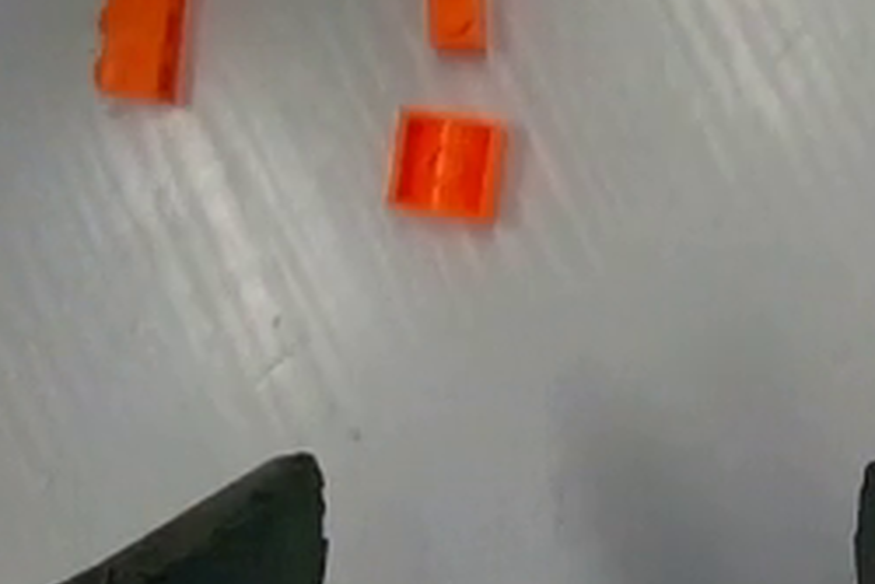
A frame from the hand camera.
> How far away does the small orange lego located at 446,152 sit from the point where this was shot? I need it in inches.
8.5
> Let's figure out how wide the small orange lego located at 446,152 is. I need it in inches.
0.7
